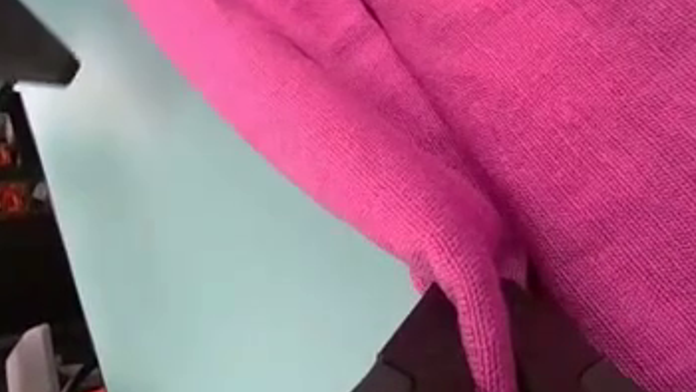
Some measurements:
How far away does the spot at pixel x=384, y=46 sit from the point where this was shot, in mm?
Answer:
164
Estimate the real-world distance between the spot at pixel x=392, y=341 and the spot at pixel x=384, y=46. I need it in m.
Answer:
0.102
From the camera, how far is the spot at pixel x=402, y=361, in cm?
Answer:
7.3
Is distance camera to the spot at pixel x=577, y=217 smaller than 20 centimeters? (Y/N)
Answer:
Y
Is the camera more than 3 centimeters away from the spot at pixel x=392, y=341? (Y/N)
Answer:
Y
